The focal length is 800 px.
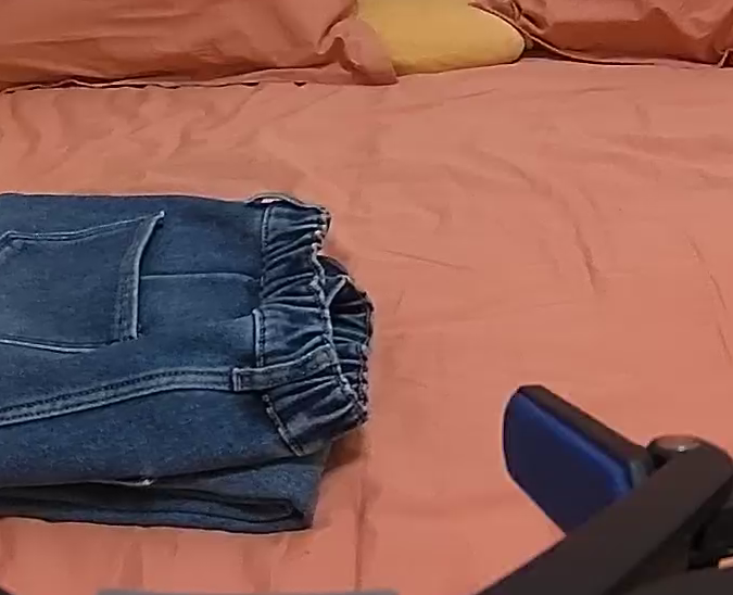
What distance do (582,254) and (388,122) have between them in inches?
12.56

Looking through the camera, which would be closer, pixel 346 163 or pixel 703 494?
pixel 703 494

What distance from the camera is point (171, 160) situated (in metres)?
0.82

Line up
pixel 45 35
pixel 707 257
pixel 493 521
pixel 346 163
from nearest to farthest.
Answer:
pixel 493 521, pixel 707 257, pixel 346 163, pixel 45 35

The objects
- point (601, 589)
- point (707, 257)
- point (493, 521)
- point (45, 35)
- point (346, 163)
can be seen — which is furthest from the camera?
point (45, 35)

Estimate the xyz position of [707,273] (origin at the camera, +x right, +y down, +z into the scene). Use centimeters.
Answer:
(27.8, -1.2, 61.5)

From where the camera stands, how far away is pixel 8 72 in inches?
39.87

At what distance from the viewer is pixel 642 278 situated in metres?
0.61

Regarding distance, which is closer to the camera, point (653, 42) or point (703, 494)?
point (703, 494)

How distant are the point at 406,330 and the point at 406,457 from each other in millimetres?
119

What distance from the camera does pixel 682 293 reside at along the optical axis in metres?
0.59

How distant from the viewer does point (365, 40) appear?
3.189 ft

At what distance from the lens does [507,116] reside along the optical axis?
34.66 inches

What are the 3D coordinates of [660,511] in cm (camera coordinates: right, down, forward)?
(3.2, 2.3, 8.0)

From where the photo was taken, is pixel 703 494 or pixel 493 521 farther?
pixel 493 521

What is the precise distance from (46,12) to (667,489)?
3.571ft

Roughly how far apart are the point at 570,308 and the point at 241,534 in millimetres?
294

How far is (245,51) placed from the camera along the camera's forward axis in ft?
3.22

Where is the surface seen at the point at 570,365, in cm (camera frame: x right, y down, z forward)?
(13.9, 4.8, 53.7)

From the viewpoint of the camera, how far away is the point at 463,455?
0.47m

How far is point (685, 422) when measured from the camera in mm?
487

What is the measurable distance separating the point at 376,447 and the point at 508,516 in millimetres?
94

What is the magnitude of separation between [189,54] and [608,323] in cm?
66.8
